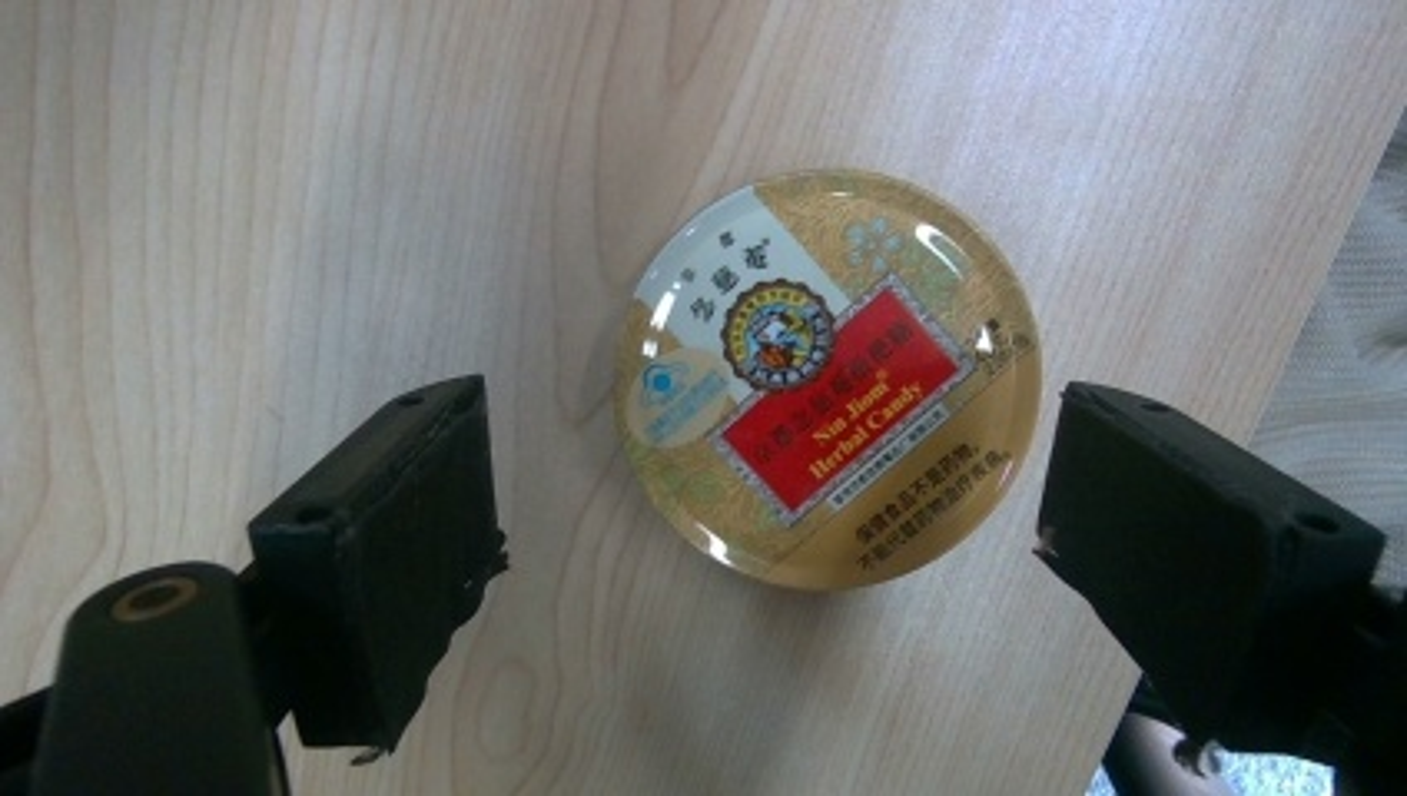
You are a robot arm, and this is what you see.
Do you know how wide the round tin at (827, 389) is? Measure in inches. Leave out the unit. 2.7
